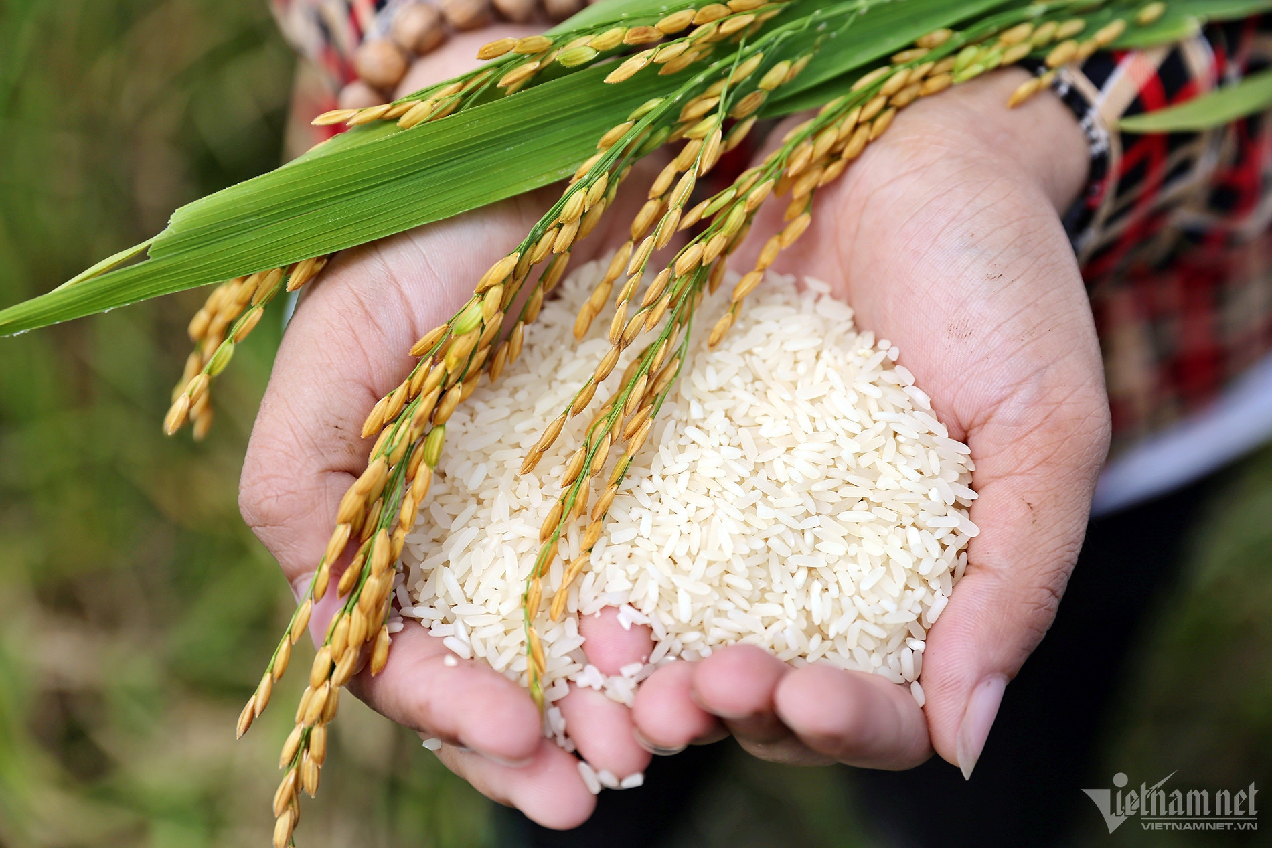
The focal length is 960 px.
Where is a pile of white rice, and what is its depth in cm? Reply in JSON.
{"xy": [709, 502], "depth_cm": 17.6}
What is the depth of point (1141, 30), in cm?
21.0
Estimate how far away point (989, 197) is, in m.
0.191
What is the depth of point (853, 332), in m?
0.203
